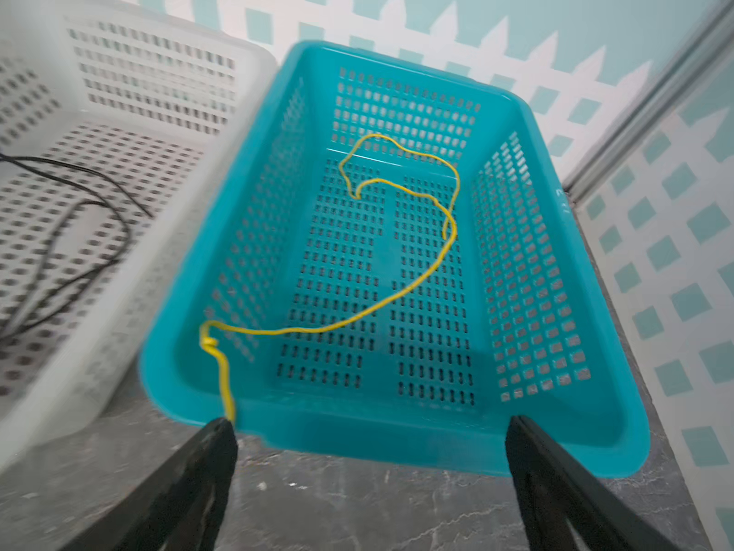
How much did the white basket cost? Can't tell from the photo
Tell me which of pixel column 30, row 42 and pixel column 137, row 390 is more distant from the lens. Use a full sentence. Checking pixel column 30, row 42 against pixel column 137, row 390, the farther from the camera turns out to be pixel column 30, row 42.
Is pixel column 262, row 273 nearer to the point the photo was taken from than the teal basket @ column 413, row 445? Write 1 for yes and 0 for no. 0
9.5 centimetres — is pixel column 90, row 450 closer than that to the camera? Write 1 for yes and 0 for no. 0
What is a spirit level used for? It is used to check whether a surface is perfectly horizontal or vertical.
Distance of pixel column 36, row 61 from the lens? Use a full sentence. Seen from the camera, pixel column 36, row 61 lies at a depth of 30.5 centimetres.
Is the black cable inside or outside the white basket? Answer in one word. Inside
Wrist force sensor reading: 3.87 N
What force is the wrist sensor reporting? The wrist sensor is reporting a force of 3.87 N.
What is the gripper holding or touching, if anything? Apparently the yellow cord's end
